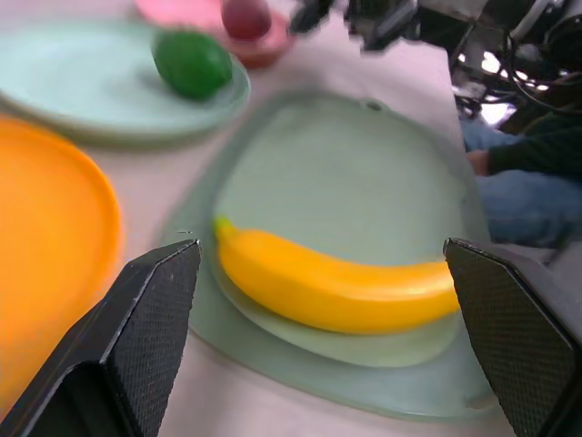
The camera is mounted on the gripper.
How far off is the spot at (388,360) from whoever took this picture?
It's roughly 0.167m from the lens.

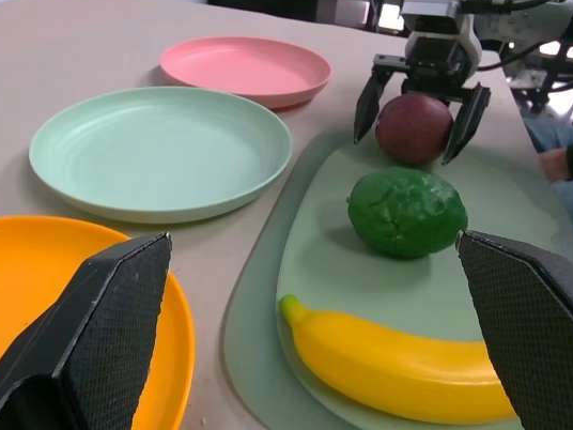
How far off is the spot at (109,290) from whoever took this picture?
It's roughly 0.069m from the lens.

